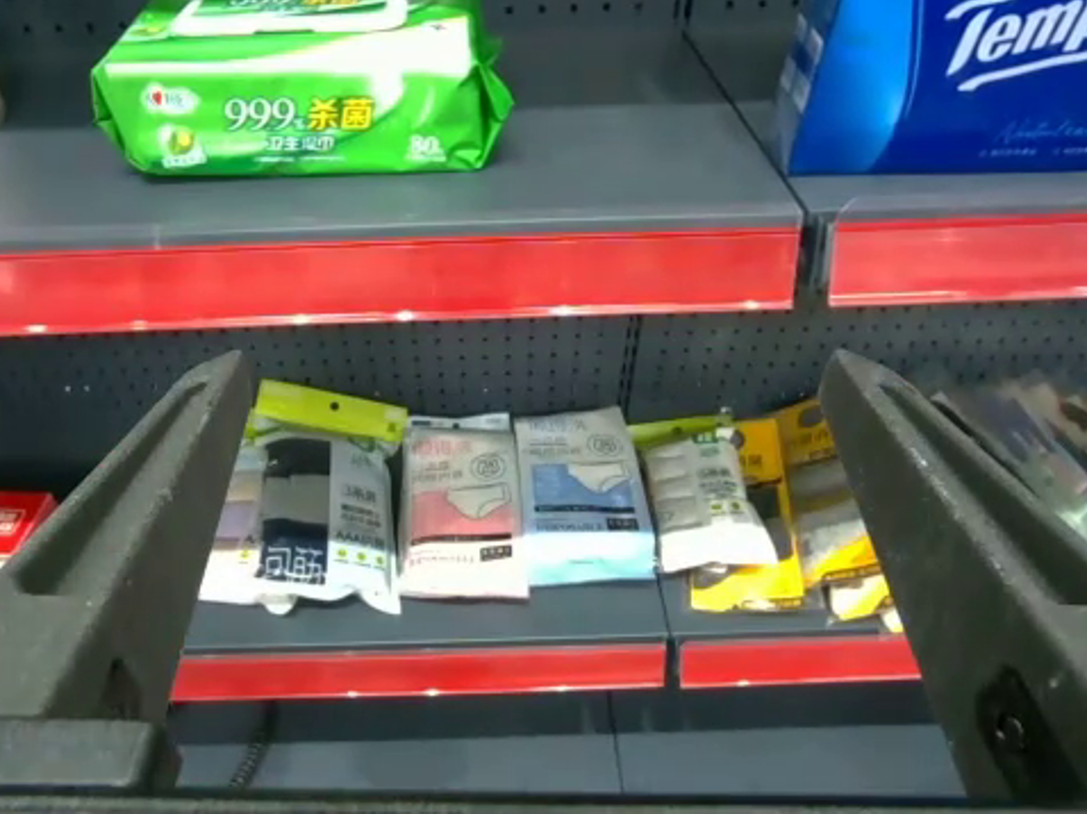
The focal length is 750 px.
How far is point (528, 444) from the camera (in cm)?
77.5
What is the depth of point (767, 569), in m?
0.681
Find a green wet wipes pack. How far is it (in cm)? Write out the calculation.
Position in the image: (301, 87)
Edges: (92, 86), (508, 86)
Span in pixels = 508 - 92 = 416 px
Physical span ≈ 20.4 cm
Depth = focal length × physical span / span in pixels = 750 × 20.4 / 416 = 36.8 cm
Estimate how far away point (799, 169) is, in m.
0.385
